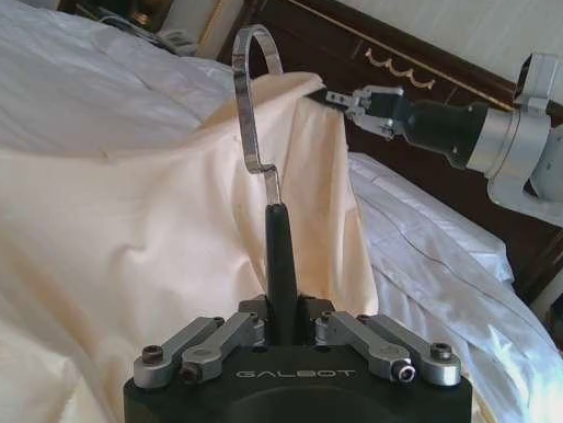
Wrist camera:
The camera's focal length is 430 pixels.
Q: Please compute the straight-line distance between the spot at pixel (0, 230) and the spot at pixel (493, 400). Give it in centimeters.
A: 64.2 cm
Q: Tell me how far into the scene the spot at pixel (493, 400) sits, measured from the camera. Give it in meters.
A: 0.614 m
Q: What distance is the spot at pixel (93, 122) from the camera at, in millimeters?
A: 711 mm
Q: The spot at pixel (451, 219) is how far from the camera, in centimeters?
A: 154.7 cm
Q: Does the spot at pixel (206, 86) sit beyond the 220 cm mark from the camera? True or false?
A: false
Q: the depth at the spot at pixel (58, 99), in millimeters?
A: 717 mm
